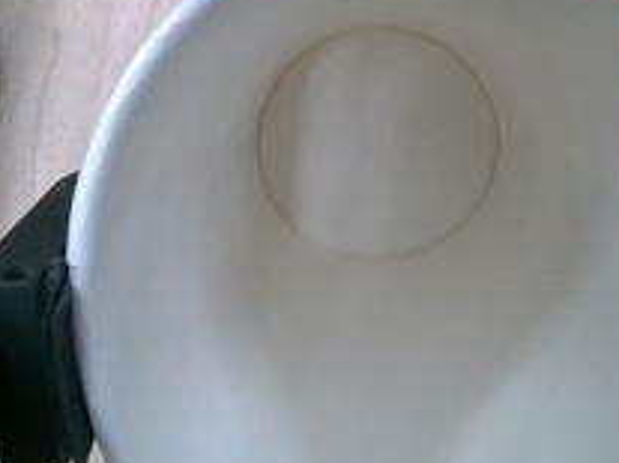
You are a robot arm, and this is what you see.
Point (55, 392) and point (58, 37) differ in depth, and the closer of them is point (55, 392).
Relative to the camera, point (79, 67) sits at a depth of 19.8 centimeters.
The scene depth at point (64, 315) is 6.4 centimeters.
Point (148, 28) is at a depth of 20.3 centimeters.
Along the camera's viewing axis, point (61, 49) is 19.8 centimeters out.
